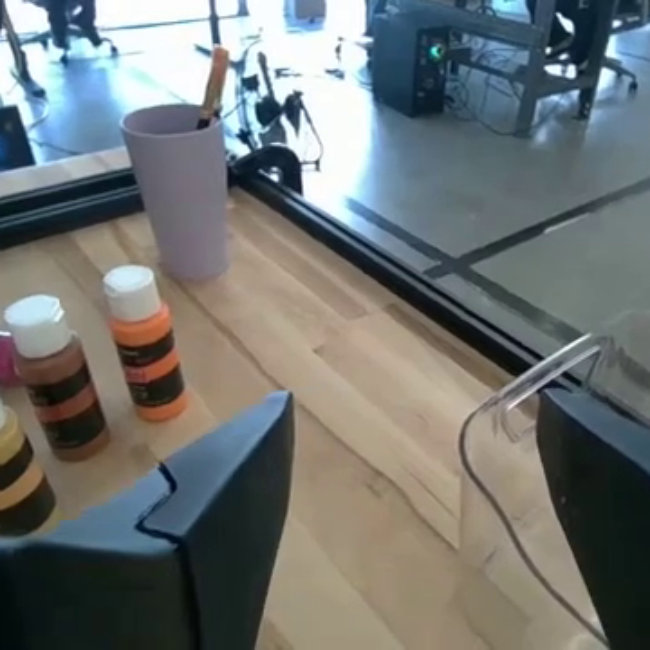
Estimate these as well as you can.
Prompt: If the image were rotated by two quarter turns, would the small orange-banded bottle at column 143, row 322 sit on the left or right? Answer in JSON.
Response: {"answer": "right"}

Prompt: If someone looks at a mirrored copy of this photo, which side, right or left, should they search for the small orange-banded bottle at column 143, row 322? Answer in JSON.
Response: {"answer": "right"}

